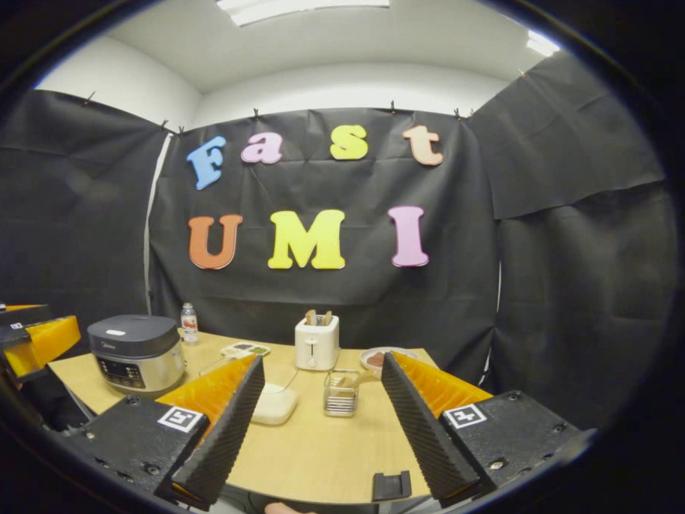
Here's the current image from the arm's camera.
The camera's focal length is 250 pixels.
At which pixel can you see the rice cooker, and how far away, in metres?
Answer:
(136, 353), 0.323 m
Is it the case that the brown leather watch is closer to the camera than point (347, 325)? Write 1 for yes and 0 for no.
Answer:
I can't spot any brown leather watch.
